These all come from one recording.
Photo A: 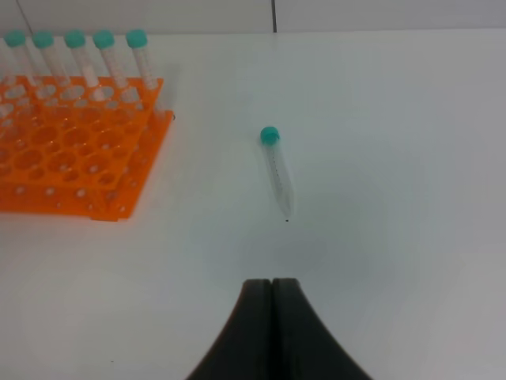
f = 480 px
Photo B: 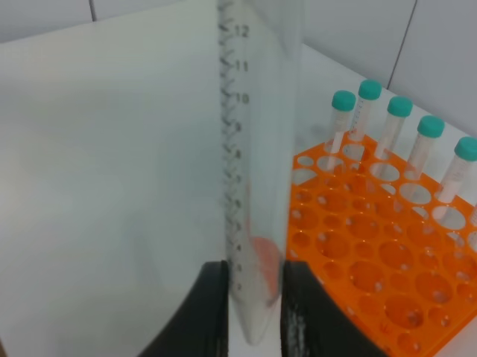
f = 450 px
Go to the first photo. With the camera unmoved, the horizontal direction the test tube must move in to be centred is right.
